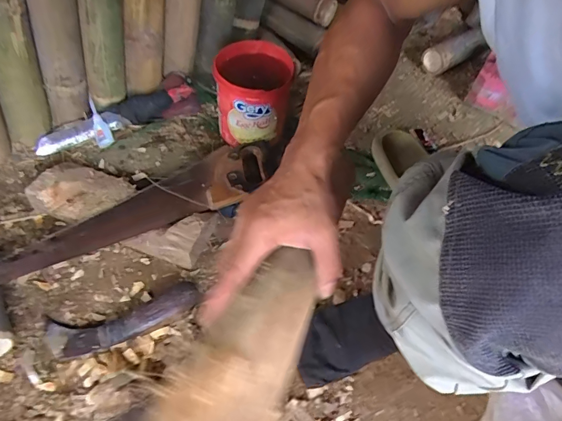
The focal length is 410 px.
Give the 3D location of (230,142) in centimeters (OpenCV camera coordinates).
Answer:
(-10.0, -13.6, 82.1)

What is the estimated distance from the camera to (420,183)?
242mm

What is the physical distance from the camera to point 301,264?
1.114ft

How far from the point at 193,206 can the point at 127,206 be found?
4.19 inches

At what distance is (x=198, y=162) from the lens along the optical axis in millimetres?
762

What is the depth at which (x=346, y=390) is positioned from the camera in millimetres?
563

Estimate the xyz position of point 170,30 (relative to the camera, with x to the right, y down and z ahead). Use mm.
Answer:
(-220, -358, 813)

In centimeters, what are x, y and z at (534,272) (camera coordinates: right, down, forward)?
(10.0, 2.4, 16.1)

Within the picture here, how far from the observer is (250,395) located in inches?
10.50

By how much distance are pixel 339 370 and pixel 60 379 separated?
1.237 feet

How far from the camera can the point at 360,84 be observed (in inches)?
15.99

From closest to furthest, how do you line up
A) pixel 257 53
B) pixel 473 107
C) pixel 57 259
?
pixel 57 259 < pixel 257 53 < pixel 473 107

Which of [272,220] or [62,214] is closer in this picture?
[272,220]

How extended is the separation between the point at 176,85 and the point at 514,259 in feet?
2.590

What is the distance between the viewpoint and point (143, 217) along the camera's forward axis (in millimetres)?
639

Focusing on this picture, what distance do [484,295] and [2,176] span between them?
2.606 ft

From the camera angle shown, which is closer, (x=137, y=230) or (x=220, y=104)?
(x=137, y=230)

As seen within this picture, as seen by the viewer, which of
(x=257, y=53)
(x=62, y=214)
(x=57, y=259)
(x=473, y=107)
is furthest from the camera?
(x=473, y=107)

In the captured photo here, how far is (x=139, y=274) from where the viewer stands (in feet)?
2.099

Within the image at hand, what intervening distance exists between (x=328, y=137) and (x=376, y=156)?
44.3 centimetres

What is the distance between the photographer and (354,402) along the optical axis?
1.822 ft

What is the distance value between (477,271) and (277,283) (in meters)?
0.172

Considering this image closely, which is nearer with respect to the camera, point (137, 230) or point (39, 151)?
point (137, 230)
